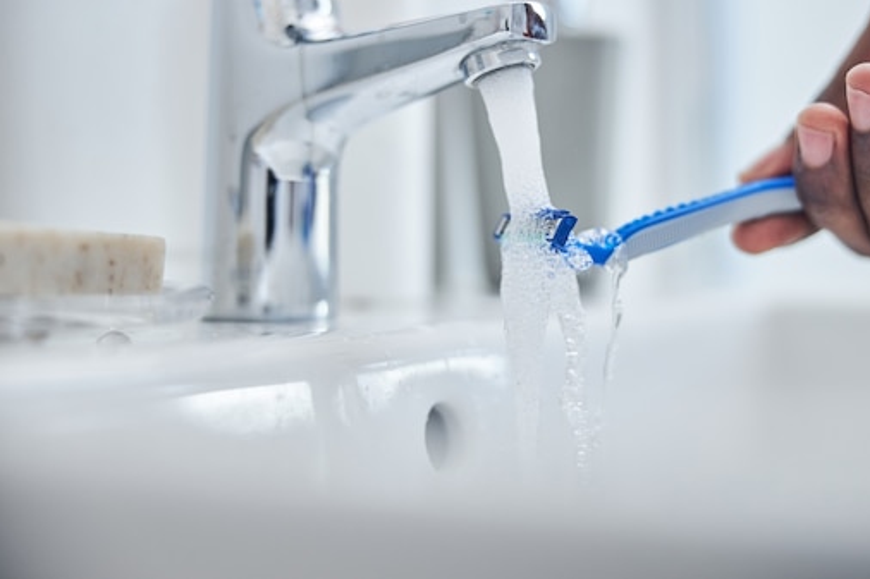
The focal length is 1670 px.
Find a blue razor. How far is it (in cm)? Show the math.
Position in the image: (669, 220)
Edge pixels: (497, 237), (796, 200)
Size in pixels = sqrt((796 - 497)**2 + (237 - 200)**2) = 301 px
True size ~ 11.1 cm
Distance = focal length * true size / size in pixels = 1670 * 11.1 / 301 = 61.6 cm
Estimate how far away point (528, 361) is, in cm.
54.4
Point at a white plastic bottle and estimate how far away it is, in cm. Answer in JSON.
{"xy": [394, 136], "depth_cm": 74.0}
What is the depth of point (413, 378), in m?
0.55
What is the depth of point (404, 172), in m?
0.74
